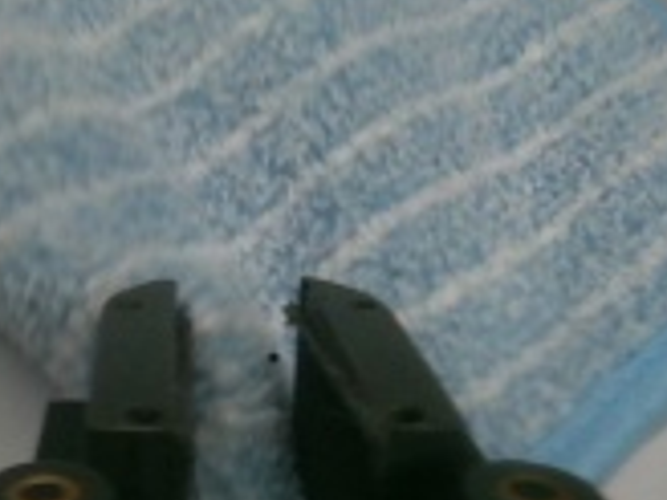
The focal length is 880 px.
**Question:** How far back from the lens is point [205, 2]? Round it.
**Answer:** approx. 14cm

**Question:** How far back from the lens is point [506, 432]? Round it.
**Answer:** approx. 11cm

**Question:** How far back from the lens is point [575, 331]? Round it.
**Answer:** approx. 14cm

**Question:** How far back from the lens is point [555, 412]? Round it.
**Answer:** approx. 11cm

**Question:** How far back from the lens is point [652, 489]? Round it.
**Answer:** approx. 15cm

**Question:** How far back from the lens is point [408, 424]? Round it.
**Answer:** approx. 8cm

